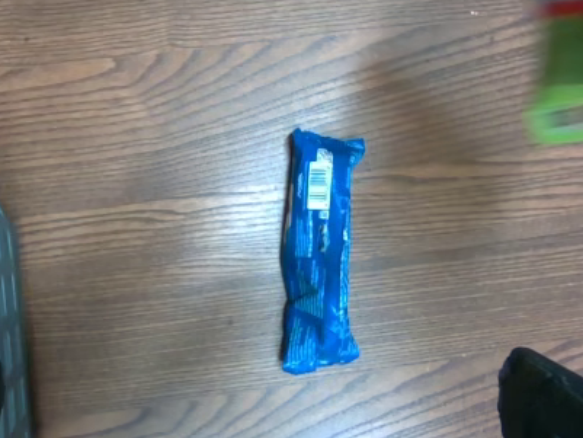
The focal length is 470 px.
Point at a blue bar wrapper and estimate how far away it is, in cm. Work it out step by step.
Pixel: (319, 344)
Endpoints: (318, 366), (324, 136)
Span in the image = sqrt((324 - 318)^2 + (366 - 136)^2) = 230 px
Actual span ≈ 18.1 cm
Distance = focal length * actual span / span in the image = 470 * 18.1 / 230 = 37.0 cm
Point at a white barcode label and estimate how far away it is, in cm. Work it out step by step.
Pixel: (319, 168)
Endpoints: (317, 208), (321, 160)
Span in the image = sqrt((321 - 317)^2 + (208 - 160)^2) = 48 px
Actual span ≈ 3.7 cm
Distance = focal length * actual span / span in the image = 470 * 3.7 / 48 = 36.2 cm
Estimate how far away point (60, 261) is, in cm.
38.1
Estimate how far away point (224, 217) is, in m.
0.390
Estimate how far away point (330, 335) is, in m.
0.363
